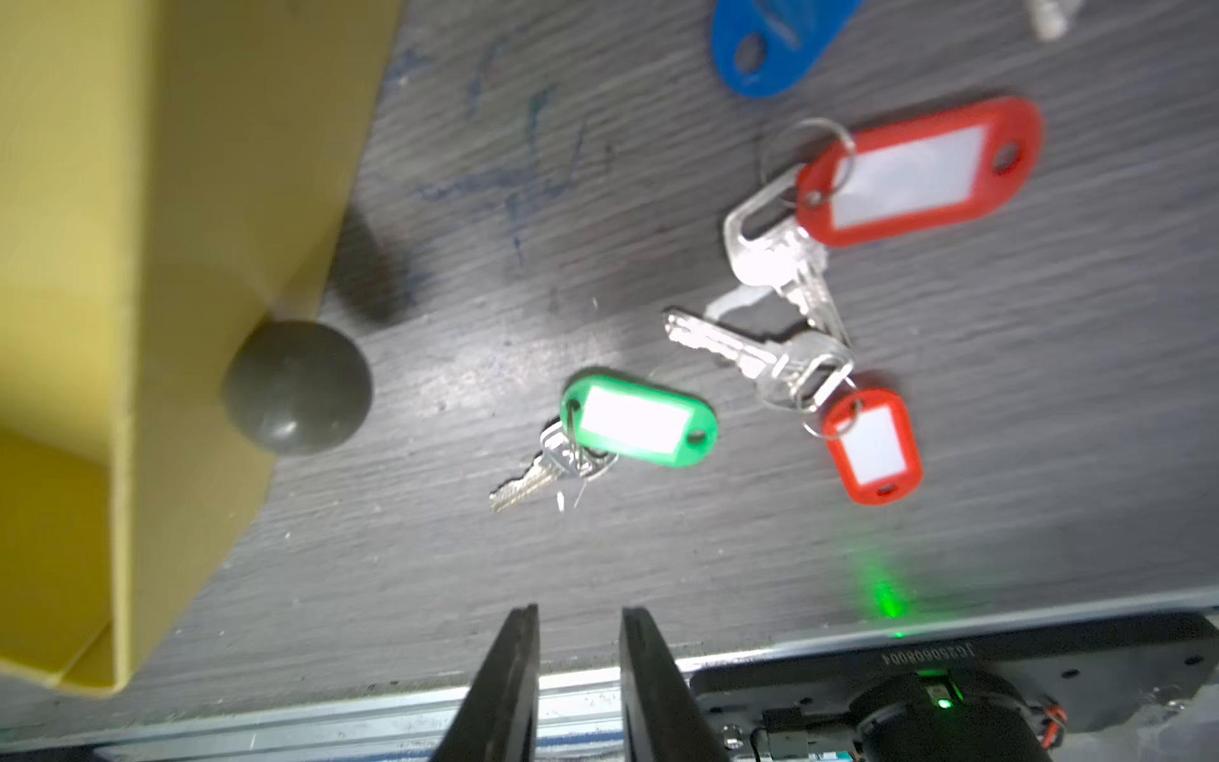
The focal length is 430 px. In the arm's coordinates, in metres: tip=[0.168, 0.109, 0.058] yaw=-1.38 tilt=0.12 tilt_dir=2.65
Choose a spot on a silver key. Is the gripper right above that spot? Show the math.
Silver key: at (565, 461)
Spot straight below the gripper: (604, 459)
Error right in the picture ≈ -0.013 m
Error up in the picture ≈ -0.002 m
Picture right, in the arm's axes = (cos(yaw), sin(yaw)) = (cos(-1.38), sin(-1.38)) = (0.190, -0.982)
Picture up, in the arm's axes = (-sin(yaw), cos(yaw)) = (0.982, 0.190)
Move = error right × picture right + error up × picture up = -0.013 × (0.190, -0.982) + (-0.002) × (0.982, 0.190) = (-0.004, 0.012) m
Goal = tip + move = (0.168, 0.109) + (-0.004, 0.012) = (0.164, 0.121) m
Distance to move = √((-0.004)² + 0.012²) = 0.013 m
Lined up (within 0.02 m)? 0.013 < 0.02, so yes
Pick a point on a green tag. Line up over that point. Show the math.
Green tag: at (640, 421)
Spot straight below the gripper: (604, 459)
Error right in the picture ≈ 0.011 m
Error up in the picture ≈ 0.016 m
Picture right, in the arm's axes = (cos(yaw), sin(yaw)) = (cos(-1.38), sin(-1.38)) = (0.190, -0.982)
Picture up, in the arm's axes = (-sin(yaw), cos(yaw)) = (0.982, 0.190)
Move = error right × picture right + error up × picture up = 0.011 × (0.190, -0.982) + 0.016 × (0.982, 0.190) = (0.018, -0.008) m
Goal = tip + move = (0.168, 0.109) + (0.018, -0.008) = (0.186, 0.101) m
Distance to move = √(0.018² + (-0.008)²) = 0.01970 m
Lined up before moving (within 0.02 m)? 0.01970 < 0.02, so yes
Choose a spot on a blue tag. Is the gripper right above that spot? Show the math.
Blue tag: at (797, 27)
Spot straight below the gripper: (604, 459)
Error right in the picture ≈ 0.034 m
Error up in the picture ≈ 0.104 m
Picture right, in the arm's axes = (cos(yaw), sin(yaw)) = (cos(-1.38), sin(-1.38)) = (0.190, -0.982)
Picture up, in the arm's axes = (-sin(yaw), cos(yaw)) = (0.982, 0.190)
Move = error right × picture right + error up × picture up = 0.034 × (0.190, -0.982) + 0.104 × (0.982, 0.190) = (0.109, -0.014) m
Goal = tip + move = (0.168, 0.109) + (0.109, -0.014) = (0.277, 0.095) m
Distance to move = √(0.109² + (-0.014)²) = 0.110 m
Lined up (within 0.02 m)? 0.110 ≥ 0.02, so no
